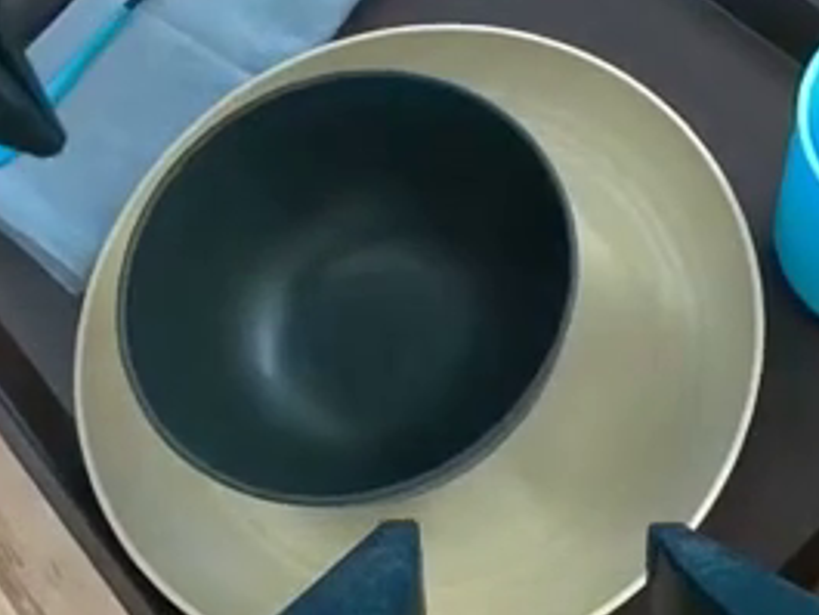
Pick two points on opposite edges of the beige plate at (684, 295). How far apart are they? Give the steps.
True size ≈ 25.2 cm
Opposite edges: (88, 284), (754, 407)
Size in the image = √((754 − 88)² + (407 − 284)²) = 677 px
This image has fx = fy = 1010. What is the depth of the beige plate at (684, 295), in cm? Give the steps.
Depth = focal length × true size ÷ size in the image = 1010 × 25.2 ÷ 677 = 37.6 cm
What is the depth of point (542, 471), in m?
0.36
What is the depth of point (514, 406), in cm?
30.6
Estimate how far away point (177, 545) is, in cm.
35.8
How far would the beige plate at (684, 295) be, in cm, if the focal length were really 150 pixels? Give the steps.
Depth = focal length × true size ÷ size in the image = 150 × 25.2 ÷ 677 = 5.6 cm
